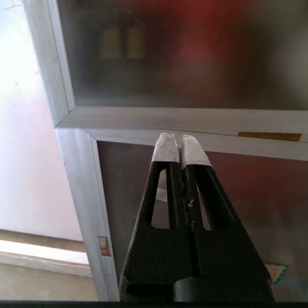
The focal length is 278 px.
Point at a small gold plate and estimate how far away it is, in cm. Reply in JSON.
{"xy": [270, 136], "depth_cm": 40.4}
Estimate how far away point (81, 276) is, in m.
1.19
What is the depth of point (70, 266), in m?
1.16
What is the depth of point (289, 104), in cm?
38.3
